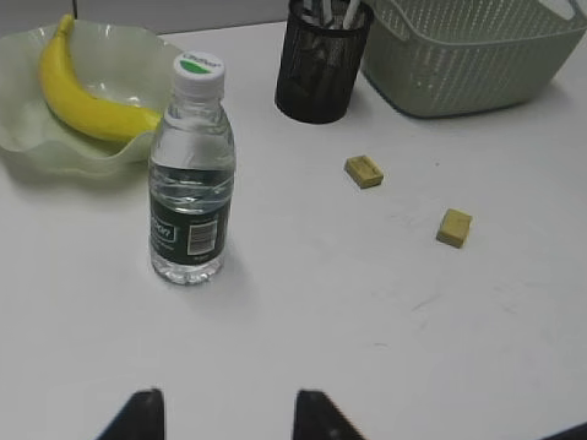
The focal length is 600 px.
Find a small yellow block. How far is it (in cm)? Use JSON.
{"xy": [359, 168], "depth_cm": 55.5}
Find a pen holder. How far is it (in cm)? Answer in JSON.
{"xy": [321, 58], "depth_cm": 56.5}
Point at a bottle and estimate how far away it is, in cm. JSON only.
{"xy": [194, 156], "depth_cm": 37.6}
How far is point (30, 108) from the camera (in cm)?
58.5
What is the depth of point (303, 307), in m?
0.455
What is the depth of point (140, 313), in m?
0.440
